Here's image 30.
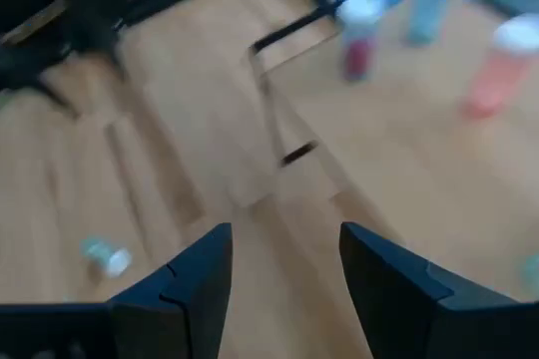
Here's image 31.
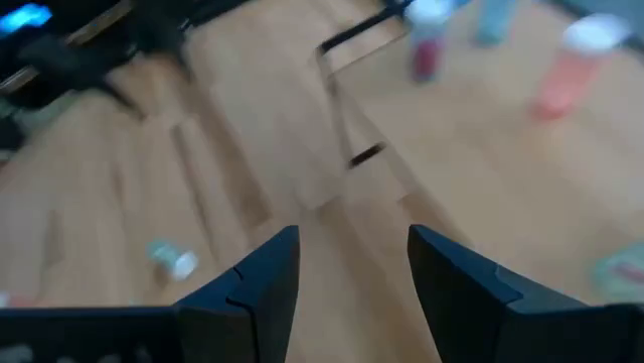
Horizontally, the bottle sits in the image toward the right.
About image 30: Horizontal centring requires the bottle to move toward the left.
